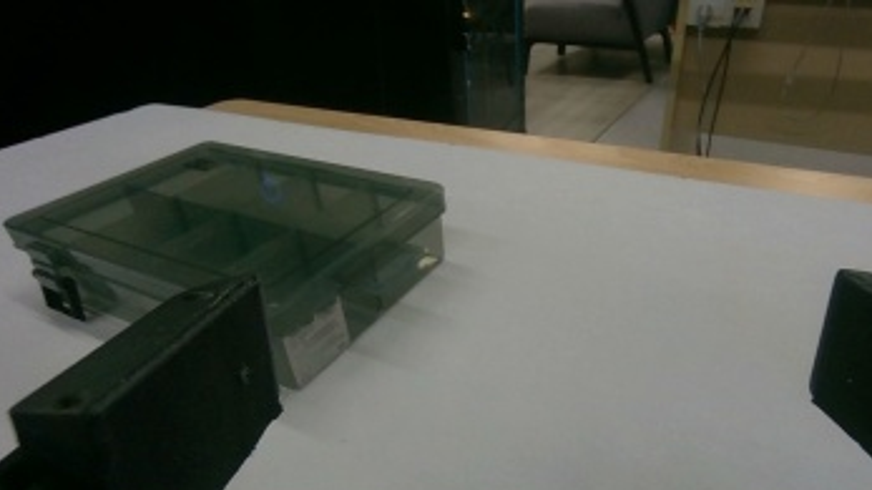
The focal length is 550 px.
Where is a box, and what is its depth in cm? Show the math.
Pixel: (234, 237)
Edges: (9, 220), (404, 292)
Size in pixels = √((404 - 9)² + (292 - 220)²) = 402 px
Physical size ≈ 21.4 cm
Distance from the camera = focal length × physical size / size in pixels = 550 × 21.4 / 402 = 29.3 cm
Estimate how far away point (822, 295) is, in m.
0.29
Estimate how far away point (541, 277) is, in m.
0.31
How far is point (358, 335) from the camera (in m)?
0.27
